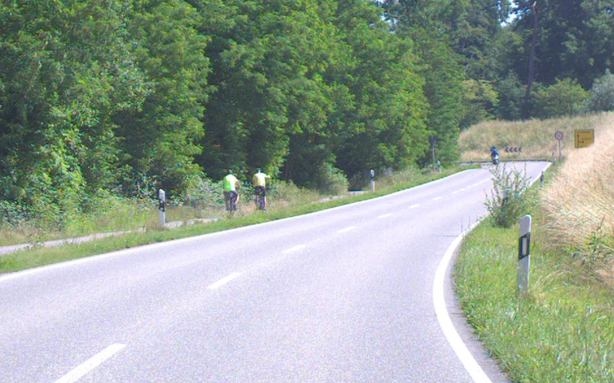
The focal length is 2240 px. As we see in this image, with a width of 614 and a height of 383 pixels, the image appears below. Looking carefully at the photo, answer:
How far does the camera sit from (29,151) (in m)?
59.9

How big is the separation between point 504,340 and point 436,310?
4.66 metres

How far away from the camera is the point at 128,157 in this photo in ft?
233

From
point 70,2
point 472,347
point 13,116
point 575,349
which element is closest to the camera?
point 575,349

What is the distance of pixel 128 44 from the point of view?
69.9m

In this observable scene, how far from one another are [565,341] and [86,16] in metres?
40.9

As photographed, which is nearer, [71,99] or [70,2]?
[70,2]

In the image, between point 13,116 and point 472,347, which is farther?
point 13,116

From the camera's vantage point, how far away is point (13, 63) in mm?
62004

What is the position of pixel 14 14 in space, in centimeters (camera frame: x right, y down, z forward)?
(-725, -435, 5530)

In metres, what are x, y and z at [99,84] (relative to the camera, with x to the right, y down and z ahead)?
(-5.31, -2.73, 57.38)

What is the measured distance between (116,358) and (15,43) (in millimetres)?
41067

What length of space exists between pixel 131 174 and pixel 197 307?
156ft

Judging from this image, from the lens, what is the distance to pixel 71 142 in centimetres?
6388

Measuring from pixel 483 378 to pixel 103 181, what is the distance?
5340cm

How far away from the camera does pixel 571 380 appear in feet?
47.3

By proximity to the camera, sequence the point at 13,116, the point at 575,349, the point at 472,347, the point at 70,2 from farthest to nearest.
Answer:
the point at 13,116
the point at 70,2
the point at 472,347
the point at 575,349

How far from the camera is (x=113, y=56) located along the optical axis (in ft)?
194

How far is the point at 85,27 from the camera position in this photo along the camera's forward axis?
57607 millimetres

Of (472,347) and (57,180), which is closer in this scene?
(472,347)

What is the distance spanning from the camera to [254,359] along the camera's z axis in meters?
17.8

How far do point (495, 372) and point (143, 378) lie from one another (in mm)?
2812

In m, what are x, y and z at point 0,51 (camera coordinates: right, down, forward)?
(-7.93, -3.62, 57.94)
